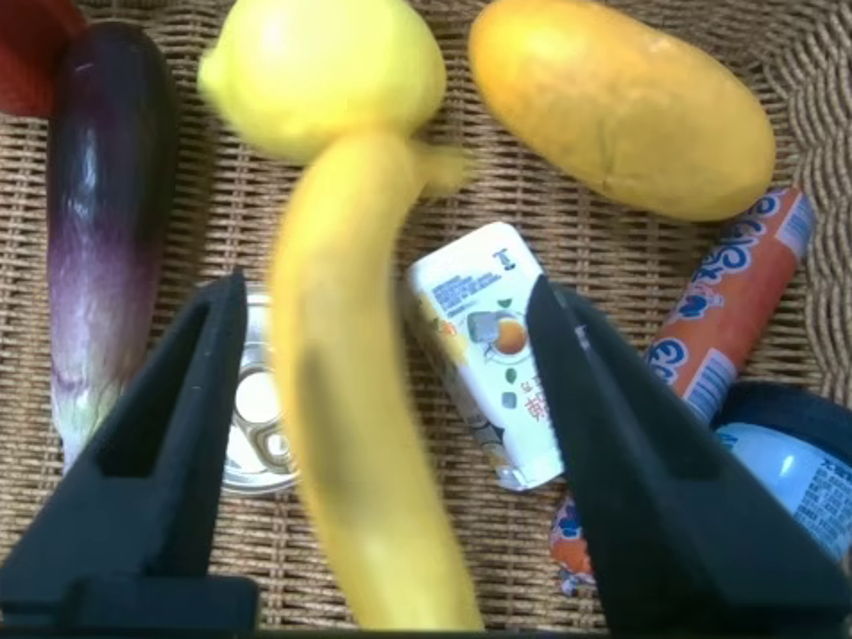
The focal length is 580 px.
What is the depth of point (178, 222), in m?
0.234
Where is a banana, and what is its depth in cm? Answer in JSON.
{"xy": [369, 493], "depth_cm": 15.5}
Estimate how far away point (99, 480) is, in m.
0.086
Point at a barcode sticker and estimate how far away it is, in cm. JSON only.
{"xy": [795, 233], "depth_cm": 21.7}
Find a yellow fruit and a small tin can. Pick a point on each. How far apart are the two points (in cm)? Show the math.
Yellow fruit: at (627, 108), depth: about 19.3 cm
Small tin can: at (258, 466), depth: about 19.9 cm
Difference in the image plane: about 17.3 cm
Depth difference = 19.9 - 19.3 = 0.6 cm
Straight-line distance = sqrt(difference in the image plane^2 + depth difference^2) = sqrt(17.3^2 + 0.6^2) = 17.3 cm
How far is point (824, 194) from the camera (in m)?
0.227
